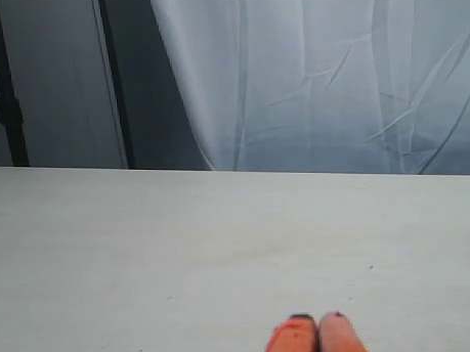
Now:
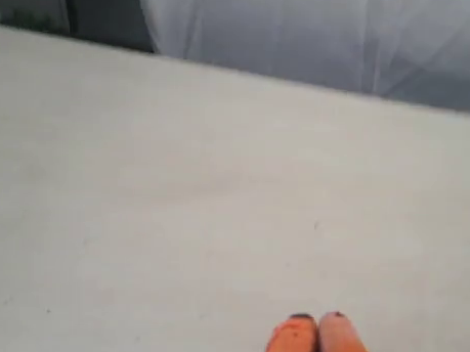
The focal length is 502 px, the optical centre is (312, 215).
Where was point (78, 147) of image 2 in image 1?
[154, 232]
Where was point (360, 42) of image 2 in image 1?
[382, 134]
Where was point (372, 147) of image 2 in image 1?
[409, 203]
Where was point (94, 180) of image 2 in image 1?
[170, 252]
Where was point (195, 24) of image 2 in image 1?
[240, 144]
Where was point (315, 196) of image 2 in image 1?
[365, 242]
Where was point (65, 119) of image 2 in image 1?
[141, 216]
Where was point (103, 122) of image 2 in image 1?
[173, 214]
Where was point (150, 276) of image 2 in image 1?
[226, 312]
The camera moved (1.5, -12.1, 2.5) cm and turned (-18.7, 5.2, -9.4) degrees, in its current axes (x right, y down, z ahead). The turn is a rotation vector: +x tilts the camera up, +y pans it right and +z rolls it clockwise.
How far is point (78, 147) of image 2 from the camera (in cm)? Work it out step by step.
Match in image 1: (154, 232)
Lens distortion: small
Corrected for the turn = (154, 232) rotated by (18.7, -5.2, 9.4) degrees = (106, 29)
Shift in y = 29 − 147 = -118 px
Pixels from centre = 29 − 215 = -186 px
Depth = (focal length × move down − pixels from centre × move ahead) ÷ shift = (502 × (-12.1) − (-186) × 2.5) ÷ (-118) = (-6074.2 − (-465)) ÷ (-118) = -5609.2 ÷ (-118) = 47.5 cm
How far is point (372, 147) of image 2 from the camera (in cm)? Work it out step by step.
Match in image 1: (409, 203)
Lens distortion: small
Corrected for the turn = (409, 203) rotated by (18.7, -5.2, 9.4) degrees = (381, 47)
Shift in y = 47 − 147 = -100 px
Pixels from centre = 47 − 215 = -168 px
Depth = (focal length × move down − pixels from centre × move ahead) ÷ shift = (502 × (-12.1) − (-168) × 2.5) ÷ (-100) = (-6074.2 − (-420)) ÷ (-100) = -5654.2 ÷ (-100) = 56.5 cm
